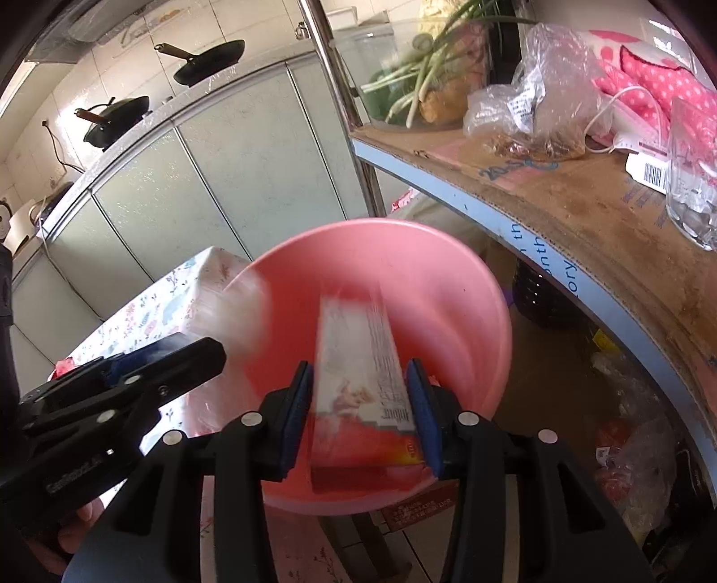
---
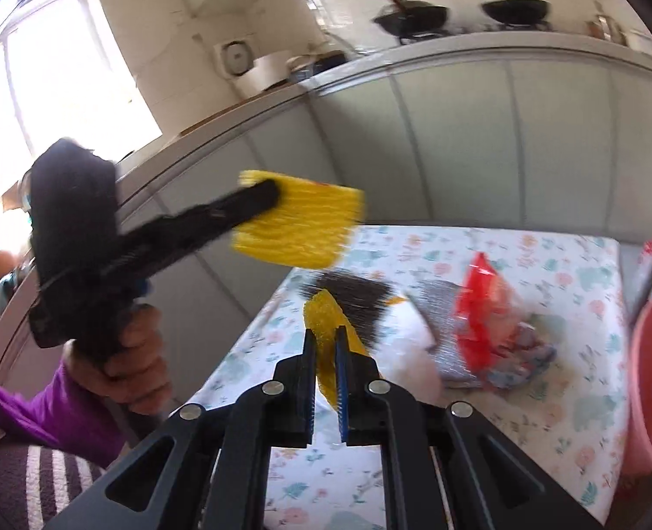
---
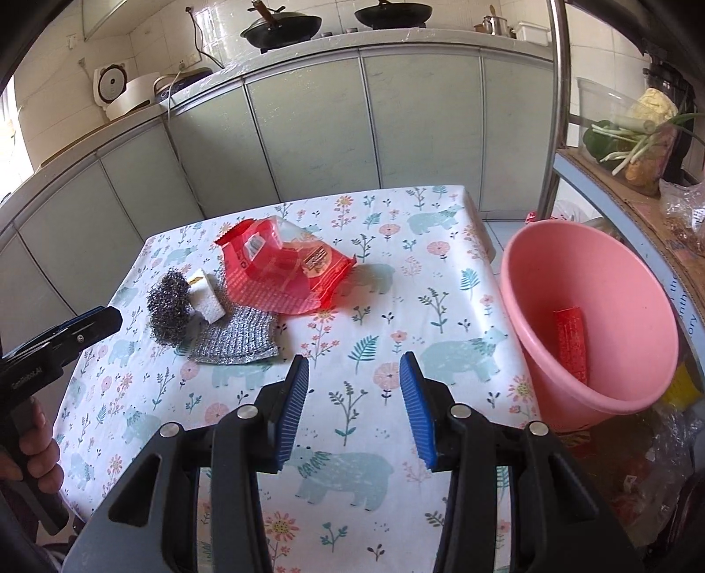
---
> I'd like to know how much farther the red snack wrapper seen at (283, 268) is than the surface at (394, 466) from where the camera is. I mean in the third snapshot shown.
0.119 m
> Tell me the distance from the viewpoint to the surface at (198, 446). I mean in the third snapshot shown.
0.062 m
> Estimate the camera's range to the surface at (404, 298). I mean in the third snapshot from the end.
0.267 m
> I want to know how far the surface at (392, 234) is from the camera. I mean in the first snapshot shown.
0.227 m
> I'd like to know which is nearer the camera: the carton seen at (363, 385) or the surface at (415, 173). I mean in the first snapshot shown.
The carton seen at (363, 385)
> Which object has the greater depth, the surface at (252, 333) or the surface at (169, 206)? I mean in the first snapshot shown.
The surface at (169, 206)
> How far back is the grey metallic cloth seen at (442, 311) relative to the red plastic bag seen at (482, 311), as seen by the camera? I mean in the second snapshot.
0.110 m
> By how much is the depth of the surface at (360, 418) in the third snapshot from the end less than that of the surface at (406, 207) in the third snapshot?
0.211 m
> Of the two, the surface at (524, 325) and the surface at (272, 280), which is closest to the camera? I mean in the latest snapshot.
The surface at (524, 325)
